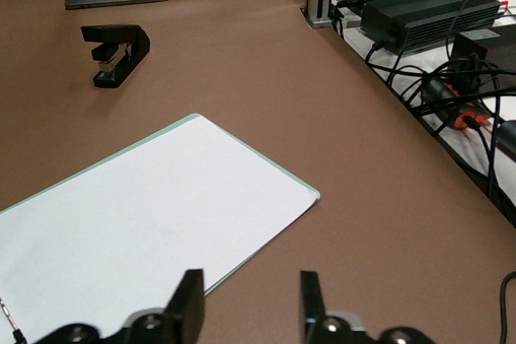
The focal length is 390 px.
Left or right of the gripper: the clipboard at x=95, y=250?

Left!

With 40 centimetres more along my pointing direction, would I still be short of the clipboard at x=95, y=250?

No.

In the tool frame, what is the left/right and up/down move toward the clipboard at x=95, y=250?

Left 15.7 centimetres, down 5.5 centimetres.

